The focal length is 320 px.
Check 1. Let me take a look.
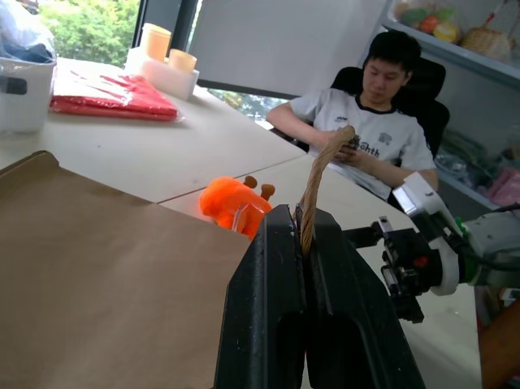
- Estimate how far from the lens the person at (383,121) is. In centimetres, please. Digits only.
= 112.2
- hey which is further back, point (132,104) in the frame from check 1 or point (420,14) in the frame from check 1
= point (420,14) in the frame from check 1
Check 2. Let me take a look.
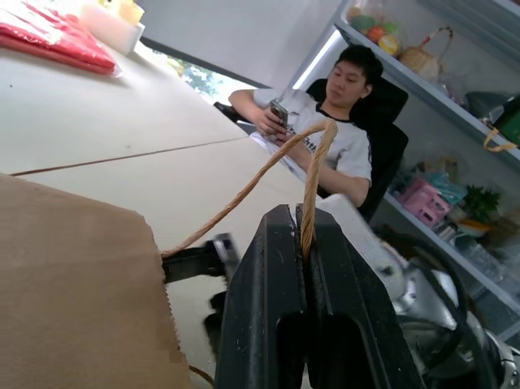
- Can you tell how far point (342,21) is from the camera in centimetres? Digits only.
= 137.1
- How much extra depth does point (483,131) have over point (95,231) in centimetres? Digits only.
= 105.5
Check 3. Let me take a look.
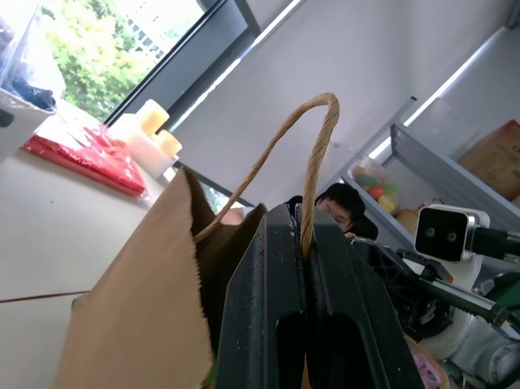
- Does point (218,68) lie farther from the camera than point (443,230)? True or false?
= True
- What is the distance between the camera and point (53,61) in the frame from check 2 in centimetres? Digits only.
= 44.3
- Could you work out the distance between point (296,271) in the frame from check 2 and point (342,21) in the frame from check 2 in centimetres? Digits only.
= 155.6
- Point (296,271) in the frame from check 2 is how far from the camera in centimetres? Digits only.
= 6.3
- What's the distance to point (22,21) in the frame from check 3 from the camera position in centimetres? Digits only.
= 34.9
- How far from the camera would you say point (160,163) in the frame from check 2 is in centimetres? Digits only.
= 40.8
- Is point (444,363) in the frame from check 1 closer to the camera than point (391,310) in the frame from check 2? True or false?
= False
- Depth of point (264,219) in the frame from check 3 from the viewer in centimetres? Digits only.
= 8.1
